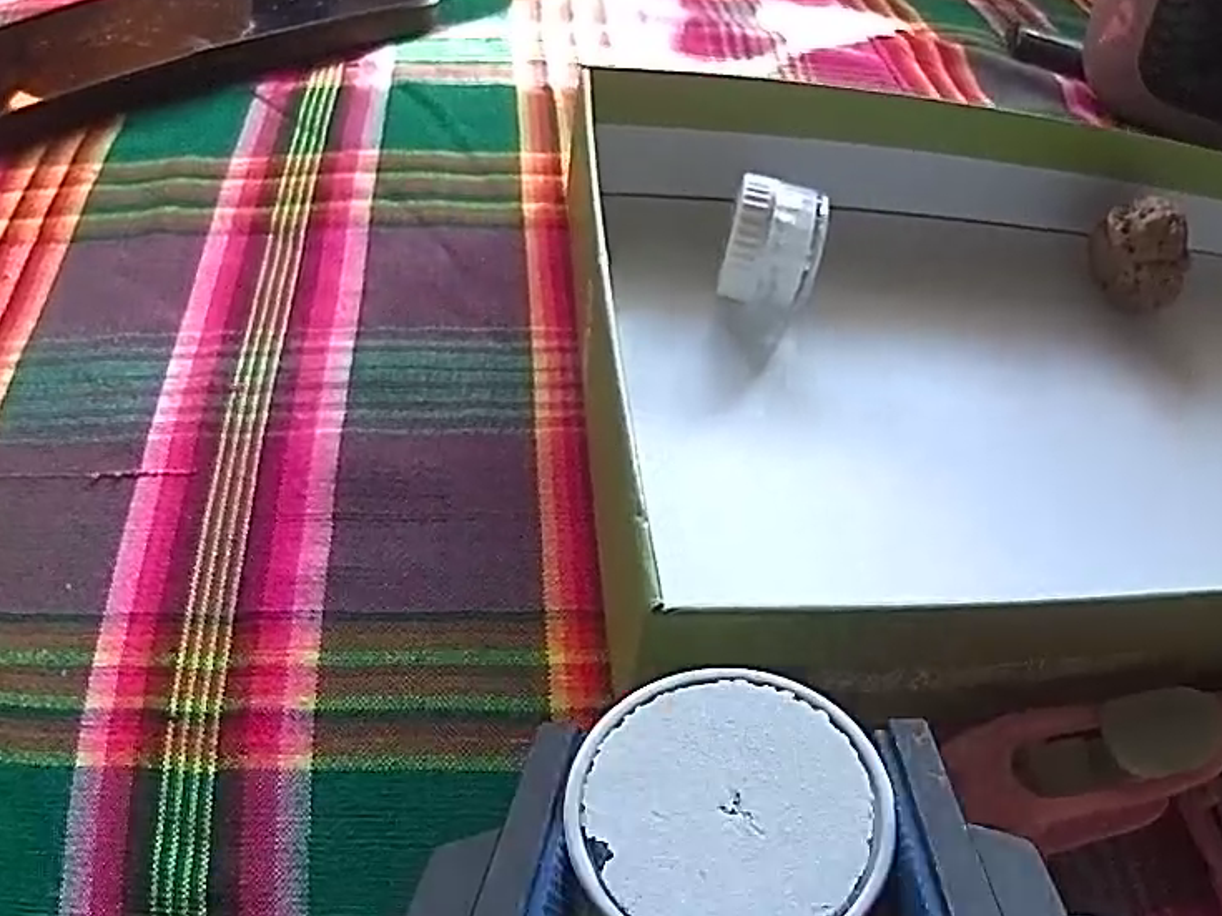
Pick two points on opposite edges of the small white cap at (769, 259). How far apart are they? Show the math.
Actual size ≈ 2.8 cm
Edges: (756, 311), (789, 184)
Size in the image = sqrt((789 - 756)^2 + (311 - 184)^2) = 131 px
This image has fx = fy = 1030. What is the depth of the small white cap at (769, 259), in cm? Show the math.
Distance from the camera = focal length * actual size / size in the image = 1030 * 2.8 / 131 = 22.0 cm
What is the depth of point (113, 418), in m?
0.171
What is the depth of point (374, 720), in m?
0.145
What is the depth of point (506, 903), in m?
0.084
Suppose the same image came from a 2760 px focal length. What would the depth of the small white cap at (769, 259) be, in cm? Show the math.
Distance from the camera = focal length * actual size / size in the image = 2760 * 2.8 / 131 = 59.0 cm
